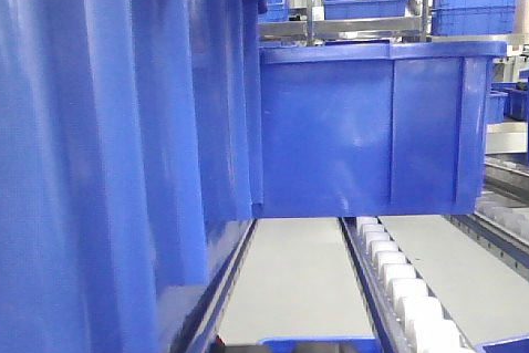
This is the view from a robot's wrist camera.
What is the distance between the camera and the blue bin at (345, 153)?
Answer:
The depth is 0.57 m.
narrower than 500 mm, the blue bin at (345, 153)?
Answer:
yes
